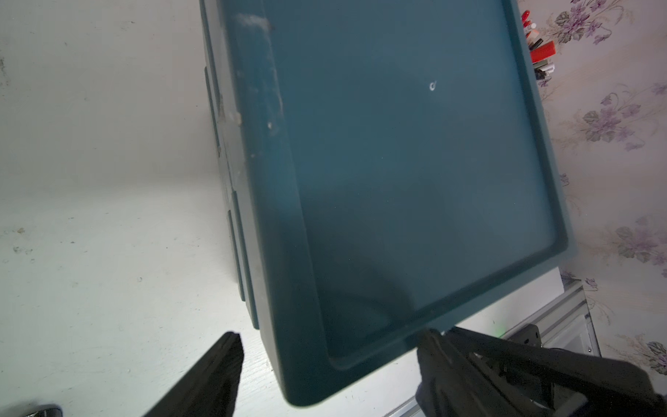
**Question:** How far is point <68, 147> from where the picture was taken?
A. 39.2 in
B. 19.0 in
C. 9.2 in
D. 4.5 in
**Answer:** C

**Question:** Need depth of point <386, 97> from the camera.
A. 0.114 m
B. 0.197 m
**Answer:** A

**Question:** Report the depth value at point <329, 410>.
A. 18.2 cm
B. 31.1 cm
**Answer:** B

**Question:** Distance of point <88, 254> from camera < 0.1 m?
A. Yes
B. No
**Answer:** B

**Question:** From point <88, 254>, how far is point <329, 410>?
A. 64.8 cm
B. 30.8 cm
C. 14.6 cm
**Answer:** B

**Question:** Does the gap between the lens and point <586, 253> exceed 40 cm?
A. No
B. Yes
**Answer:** B

